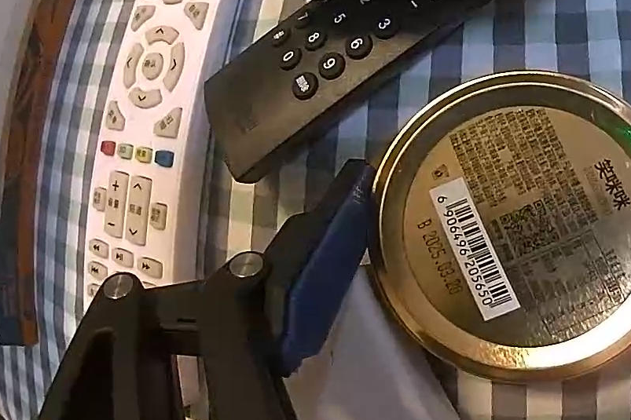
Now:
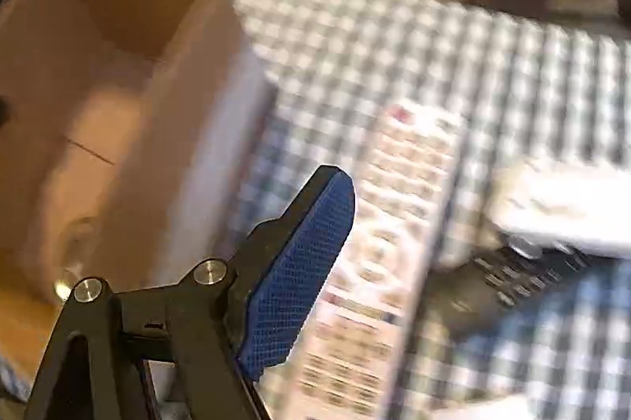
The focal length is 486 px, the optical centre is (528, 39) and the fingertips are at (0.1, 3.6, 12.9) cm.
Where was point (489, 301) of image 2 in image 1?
[287, 97]
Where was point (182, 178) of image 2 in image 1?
out of view
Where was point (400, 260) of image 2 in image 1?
[174, 62]
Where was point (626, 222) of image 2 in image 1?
out of view
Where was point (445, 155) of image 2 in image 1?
out of view
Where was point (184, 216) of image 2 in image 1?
out of view
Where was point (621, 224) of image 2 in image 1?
out of view
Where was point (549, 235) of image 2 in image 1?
out of view
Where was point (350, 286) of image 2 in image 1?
[123, 122]
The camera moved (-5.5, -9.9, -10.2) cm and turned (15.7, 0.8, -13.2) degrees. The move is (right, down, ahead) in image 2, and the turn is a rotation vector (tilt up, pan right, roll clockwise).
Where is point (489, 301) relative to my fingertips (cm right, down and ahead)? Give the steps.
Match in image 1: (287, 97)
Lens distortion: significant, but it mostly cancels in the depth
Without the rotation = (287, 97) rotated by (-15.7, -0.8, 13.2) degrees = (241, 176)
Shift in x = 241 - 489 = -248 px
Pixels from centre = 241 - 528 = -287 px
Depth = (focal length × move right - pixels from centre × move ahead) / shift = (486 × (-5.5) - (-287) × (-10.2)) / (-248) = (-2673 - 2927.4) / (-248) = -5600.4 / (-248) = 22.6 cm
Right of the camera ≈ -2.0 cm
Down from the camera ≈ 13.6 cm
Offset = (right, down, depth) - fingertips = (-2.0, 13.6, 22.6) - (0.1, 3.6, 12.9) = (-2.1, 10.0, 9.7) cm
Between the fingers? no
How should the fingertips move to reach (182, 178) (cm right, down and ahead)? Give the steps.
Match in image 1: out of view, so can't triangulate
Depth ≈ 18.1 cm
Right of the camera ≈ -16.5 cm
Down from the camera ≈ 6.6 cm
Offset = (right, down, depth) - fingertips = (-16.5, 6.6, 18.1) - (0.1, 3.6, 12.9) = (-16.6, 3.0, 5.2) cm
Between the fingers? no
